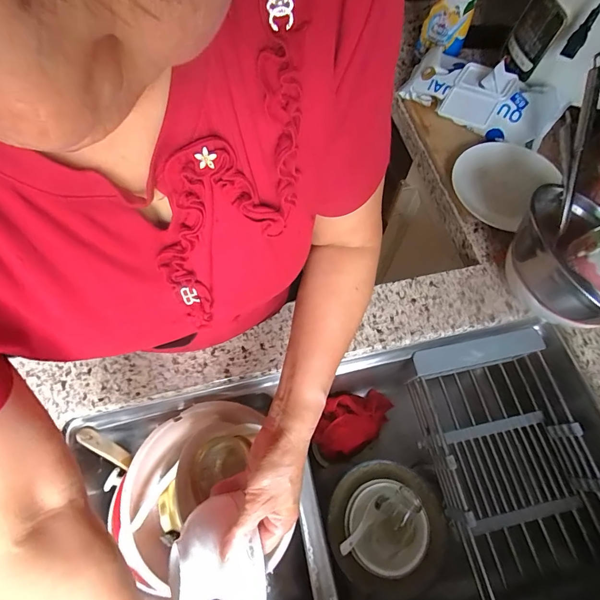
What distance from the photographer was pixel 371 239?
1.171 feet

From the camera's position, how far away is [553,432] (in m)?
0.580

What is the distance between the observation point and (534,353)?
599 millimetres

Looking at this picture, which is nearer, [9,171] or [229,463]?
[9,171]

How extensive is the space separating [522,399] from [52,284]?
28.27 inches

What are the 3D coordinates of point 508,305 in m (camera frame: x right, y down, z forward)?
(0.342, 0.008, 0.573)

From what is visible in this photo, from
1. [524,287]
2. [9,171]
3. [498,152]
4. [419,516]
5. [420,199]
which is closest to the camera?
[9,171]

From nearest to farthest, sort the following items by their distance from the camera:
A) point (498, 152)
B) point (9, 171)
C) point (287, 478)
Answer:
1. point (9, 171)
2. point (287, 478)
3. point (498, 152)

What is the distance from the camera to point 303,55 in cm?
19.1

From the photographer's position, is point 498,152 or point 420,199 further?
point 420,199

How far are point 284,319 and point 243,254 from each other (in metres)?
0.262

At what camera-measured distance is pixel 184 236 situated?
246 mm

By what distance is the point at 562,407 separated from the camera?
563 millimetres

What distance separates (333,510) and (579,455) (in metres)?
0.400

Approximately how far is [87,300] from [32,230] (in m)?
0.059

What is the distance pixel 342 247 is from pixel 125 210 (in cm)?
20.3

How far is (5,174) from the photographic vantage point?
18.0 cm

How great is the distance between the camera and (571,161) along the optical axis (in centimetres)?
53.0

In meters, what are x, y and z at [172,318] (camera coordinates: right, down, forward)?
(-0.106, 0.015, 0.289)

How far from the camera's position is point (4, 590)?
0.726 ft

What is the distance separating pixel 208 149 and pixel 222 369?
1.219 feet

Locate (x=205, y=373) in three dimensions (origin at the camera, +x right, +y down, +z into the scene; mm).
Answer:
(-140, 109, 519)

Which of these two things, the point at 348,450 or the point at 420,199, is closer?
the point at 348,450
